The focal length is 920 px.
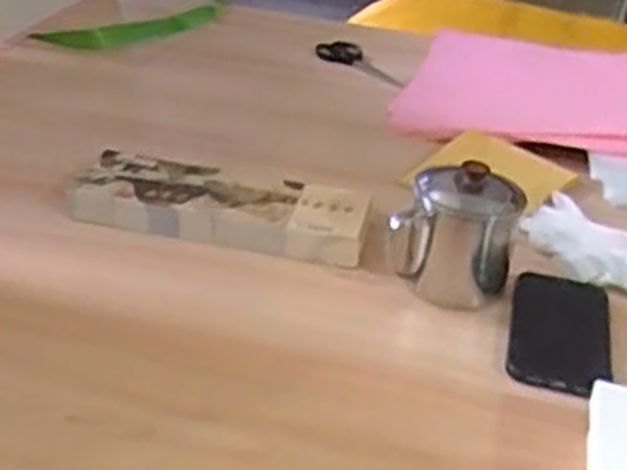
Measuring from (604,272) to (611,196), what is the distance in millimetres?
183

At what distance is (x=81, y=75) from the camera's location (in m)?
1.14

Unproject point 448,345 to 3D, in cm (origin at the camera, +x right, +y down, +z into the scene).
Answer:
(10.5, 8.6, 71.7)

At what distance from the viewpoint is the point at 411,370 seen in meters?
0.68

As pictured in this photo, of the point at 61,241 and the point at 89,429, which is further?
the point at 61,241

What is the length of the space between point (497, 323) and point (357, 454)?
203mm

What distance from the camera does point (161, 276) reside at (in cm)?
76.0

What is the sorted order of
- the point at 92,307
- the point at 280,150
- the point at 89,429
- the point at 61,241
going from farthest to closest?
the point at 280,150 > the point at 61,241 > the point at 92,307 > the point at 89,429

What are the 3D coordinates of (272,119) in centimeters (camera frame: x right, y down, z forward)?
(-4.8, -13.5, 107.2)

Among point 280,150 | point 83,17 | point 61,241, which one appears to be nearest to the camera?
point 61,241

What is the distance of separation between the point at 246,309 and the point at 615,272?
12.90 inches

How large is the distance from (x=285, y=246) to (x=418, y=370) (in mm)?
175

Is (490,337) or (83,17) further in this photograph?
(83,17)

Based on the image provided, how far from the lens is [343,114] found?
1.10 m

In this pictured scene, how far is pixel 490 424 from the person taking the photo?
2.076 ft

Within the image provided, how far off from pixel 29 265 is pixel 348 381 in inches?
11.35

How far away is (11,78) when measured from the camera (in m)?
1.12

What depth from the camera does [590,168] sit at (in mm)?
986

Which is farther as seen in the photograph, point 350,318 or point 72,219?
point 72,219

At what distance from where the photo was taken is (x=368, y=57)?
50.83 inches

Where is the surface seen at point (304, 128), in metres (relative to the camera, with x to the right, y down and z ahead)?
(-0.010, -0.125, 1.068)

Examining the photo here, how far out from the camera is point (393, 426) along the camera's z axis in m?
0.62

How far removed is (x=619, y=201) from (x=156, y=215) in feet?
1.57
